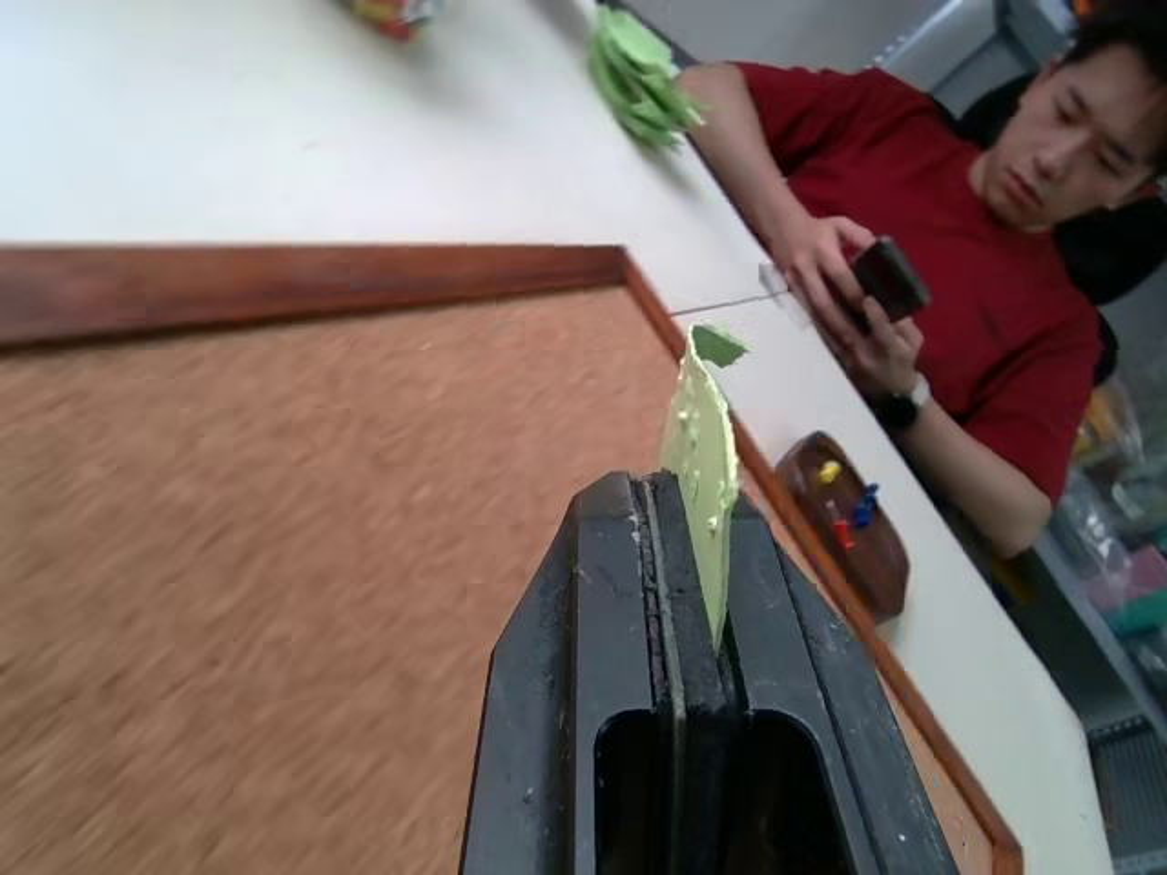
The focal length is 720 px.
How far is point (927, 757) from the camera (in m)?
0.281
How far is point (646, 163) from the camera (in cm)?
45.9
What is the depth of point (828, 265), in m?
0.701
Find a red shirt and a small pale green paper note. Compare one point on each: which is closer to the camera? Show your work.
Red shirt: pixel (865, 146), depth ≈ 89.6 cm
Small pale green paper note: pixel (715, 500), depth ≈ 7.3 cm
Depths: 7.3 < 89.6
Answer: small pale green paper note
